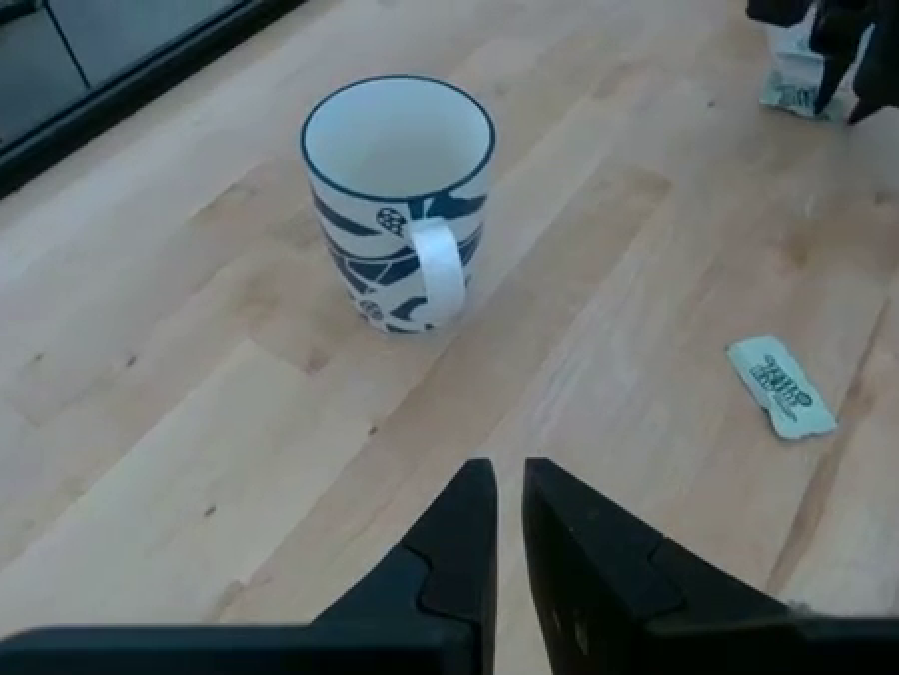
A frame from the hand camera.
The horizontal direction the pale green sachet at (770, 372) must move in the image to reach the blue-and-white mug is left.
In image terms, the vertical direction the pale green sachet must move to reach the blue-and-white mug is up.
